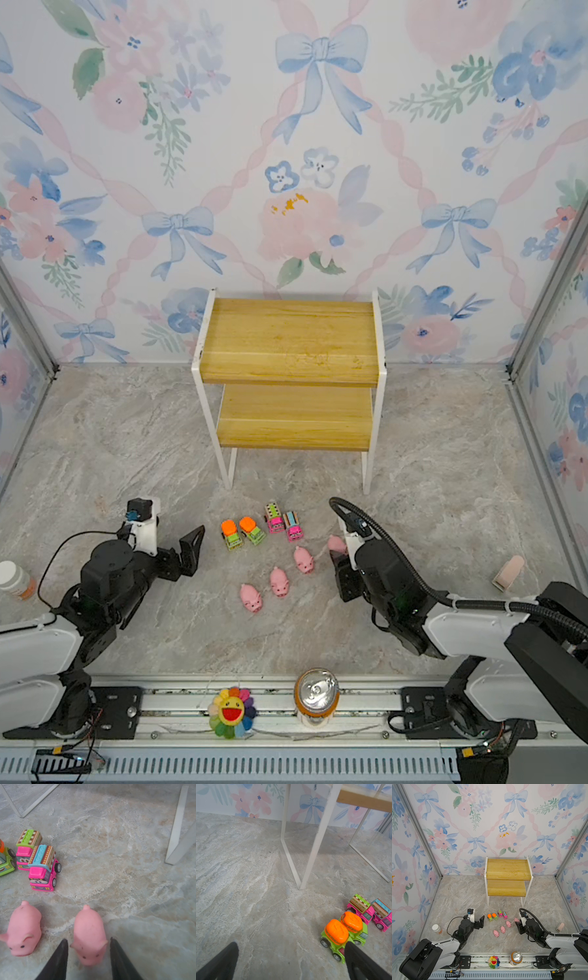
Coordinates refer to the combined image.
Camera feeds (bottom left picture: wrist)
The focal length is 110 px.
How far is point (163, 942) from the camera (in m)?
0.113
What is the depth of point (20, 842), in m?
0.147
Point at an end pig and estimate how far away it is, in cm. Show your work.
Pixel: (89, 928)
Opposite edges: (73, 933), (106, 938)
Apparent size = sqrt((106 - 73)^2 + (938 - 933)^2) = 33 px
Actual size ≈ 2.7 cm
Depth = focal length * actual size / apparent size = 110 * 2.7 / 33 = 9.0 cm
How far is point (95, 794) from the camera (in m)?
0.249
